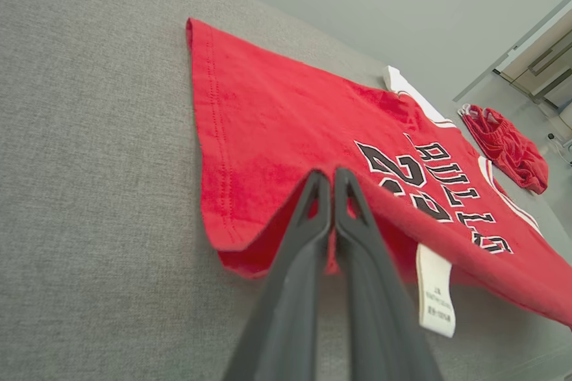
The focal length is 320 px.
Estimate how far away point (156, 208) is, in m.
0.171
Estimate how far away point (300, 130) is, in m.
0.253
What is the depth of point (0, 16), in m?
0.177
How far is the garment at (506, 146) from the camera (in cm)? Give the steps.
True size ≈ 19.3 cm
Endpoints: (463, 106), (546, 184)
Apparent size = √((546 − 463)² + (184 − 106)²) = 114 px
Distance = focal length × true size / apparent size = 320 × 19.3 / 114 = 54.2 cm
